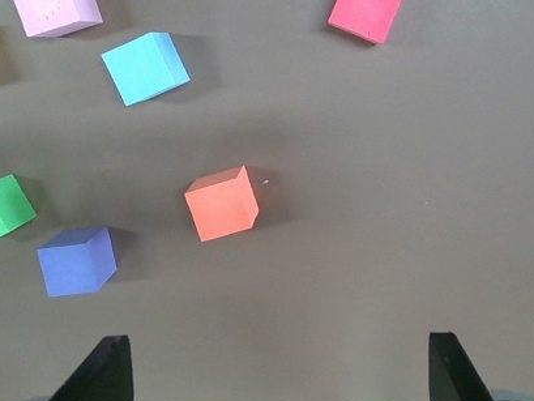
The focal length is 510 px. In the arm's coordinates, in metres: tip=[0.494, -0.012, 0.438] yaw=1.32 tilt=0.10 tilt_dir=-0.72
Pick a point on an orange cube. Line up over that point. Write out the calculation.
Orange cube: pixel (222, 201)
Going straight down, the gripper lands at: (317, 133)
Offset right in the image: about -0.103 m
Offset up in the image: about -0.066 m
Image right, in the arm's axes = (cos(yaw), sin(yaw)) = (cos(1.32), sin(1.32)) = (0.248, 0.969)
Image up, in the arm's axes = (-sin(yaw), cos(yaw)) = (-0.969, 0.248)
Move = offset right * image right + offset up * image up = -0.103 * (0.248, 0.969) + (-0.066) * (-0.969, 0.248) = (0.038, -0.116) m
New position = tip + move = (0.494, -0.012) + (0.038, -0.116) = (0.532, -0.128) m
Distance to move = sqrt(0.038^2 + (-0.116)^2) = 0.122 m
Lined up before the move (within 0.02 m)? 0.122 >= 0.02, so no
